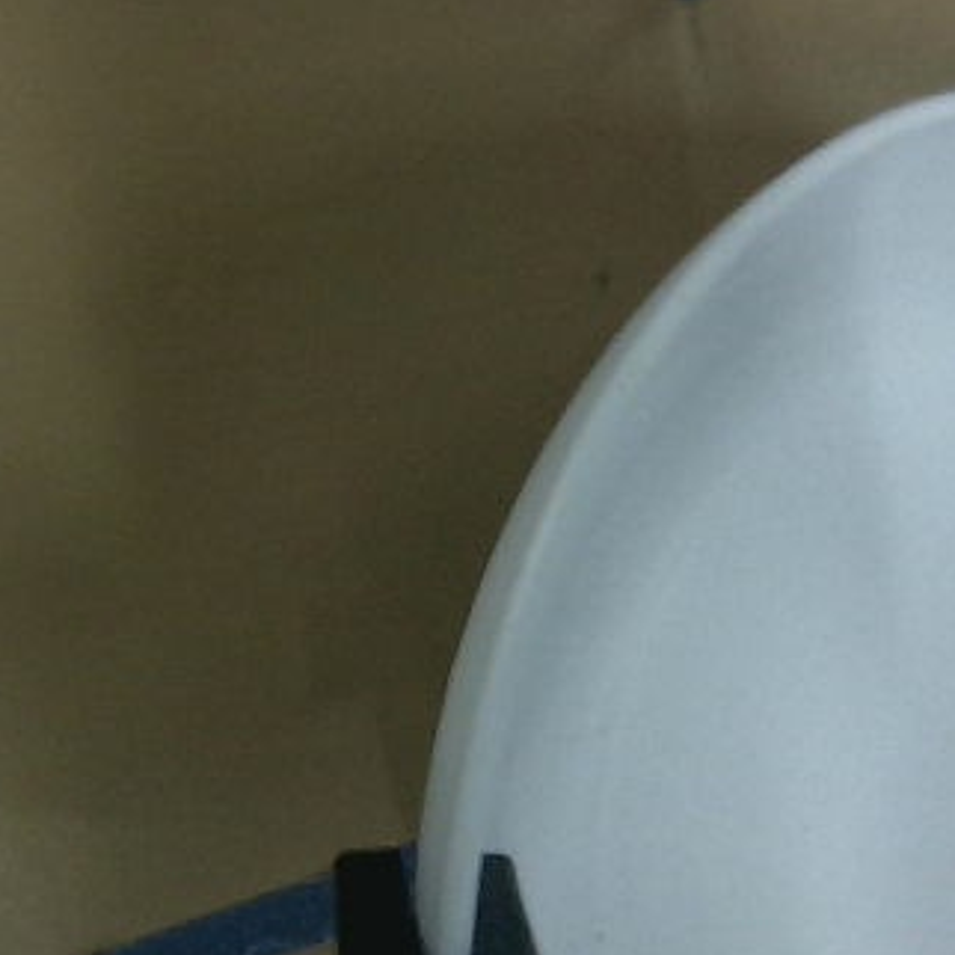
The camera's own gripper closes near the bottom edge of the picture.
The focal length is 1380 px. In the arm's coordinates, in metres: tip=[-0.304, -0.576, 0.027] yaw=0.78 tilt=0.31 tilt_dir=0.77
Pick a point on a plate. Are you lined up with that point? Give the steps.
Plate: pixel (849, 713)
Spot straight below the gripper: (330, 836)
Gap right in the picture: about 0.077 m
Gap up in the picture: about 0.012 m
Picture right, in the arm's axes = (cos(yaw), sin(yaw)) = (cos(0.78), sin(0.78)) = (0.711, 0.703)
Picture up, in the arm's axes = (-sin(yaw), cos(yaw)) = (-0.703, 0.711)
Move = gap right * picture right + gap up * picture up = 0.077 * (0.711, 0.703) + 0.012 * (-0.703, 0.711) = (0.046, 0.063) m
New position = tip + move = (-0.304, -0.576) + (0.046, 0.063) = (-0.258, -0.513) m
Length of the move = sqrt(0.046^2 + 0.063^2) = 0.078 m
Lined up (within 0.02 m)? 0.078 >= 0.02, so no
